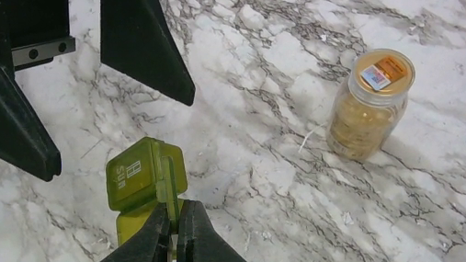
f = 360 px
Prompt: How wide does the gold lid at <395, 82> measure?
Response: 3.9 centimeters.

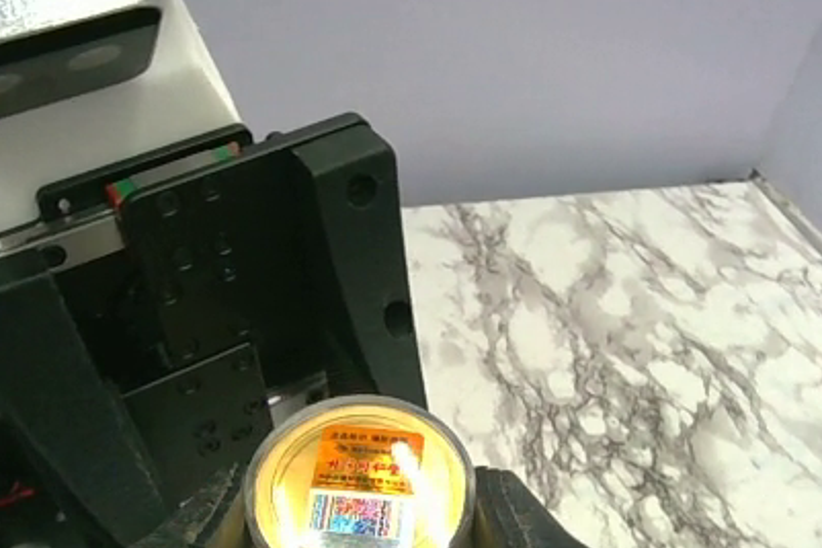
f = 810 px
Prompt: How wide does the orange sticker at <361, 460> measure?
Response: 1.7 centimeters.

